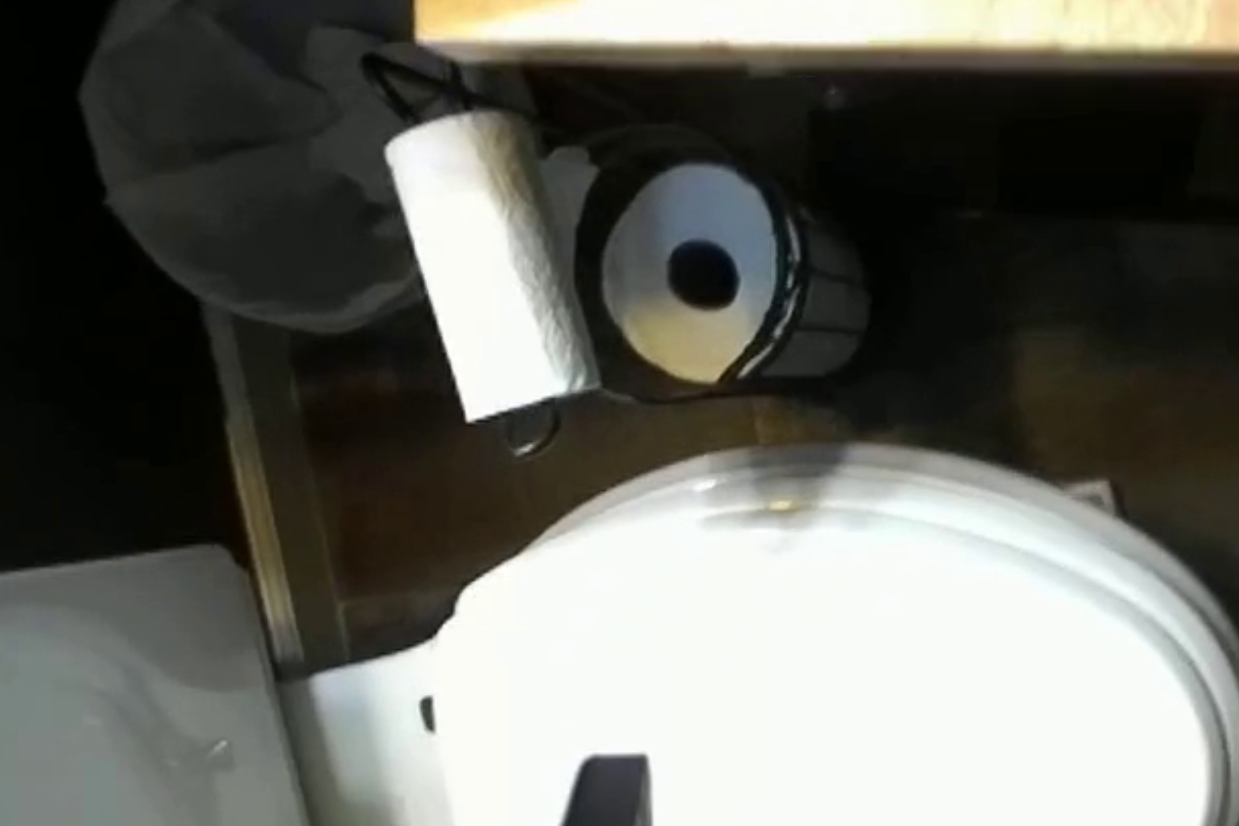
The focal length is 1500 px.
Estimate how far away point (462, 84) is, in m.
0.598
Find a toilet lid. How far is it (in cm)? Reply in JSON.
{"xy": [874, 733], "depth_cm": 82.1}
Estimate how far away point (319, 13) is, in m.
1.047
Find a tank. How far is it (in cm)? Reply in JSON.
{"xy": [15, 798], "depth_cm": 71.3}
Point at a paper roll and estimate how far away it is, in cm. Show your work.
Position in the image: (497, 266)
Endpoints: (450, 112), (537, 406)
Apparent size = sqrt((537 - 450)^2 + (406 - 112)^2) = 307 px
Actual size ≈ 11.8 cm
Depth = focal length * actual size / apparent size = 1500 * 11.8 / 307 = 57.7 cm
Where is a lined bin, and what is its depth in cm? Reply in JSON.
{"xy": [237, 123], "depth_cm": 108.3}
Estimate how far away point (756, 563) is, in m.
0.818
